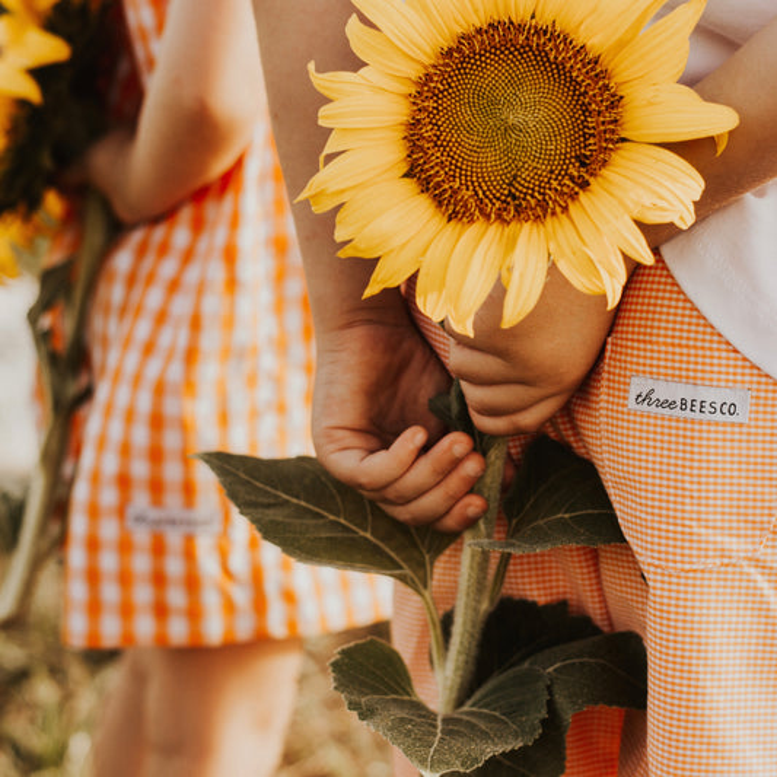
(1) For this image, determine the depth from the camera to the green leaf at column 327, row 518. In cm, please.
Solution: About 53.4 cm
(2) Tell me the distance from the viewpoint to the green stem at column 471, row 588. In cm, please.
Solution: About 52.7 cm
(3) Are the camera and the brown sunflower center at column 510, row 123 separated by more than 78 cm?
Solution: No
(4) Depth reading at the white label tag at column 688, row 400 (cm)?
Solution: About 47.9 cm
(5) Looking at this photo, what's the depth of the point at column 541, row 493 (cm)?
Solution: About 52.2 cm
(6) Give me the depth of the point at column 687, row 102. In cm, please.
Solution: About 42.0 cm
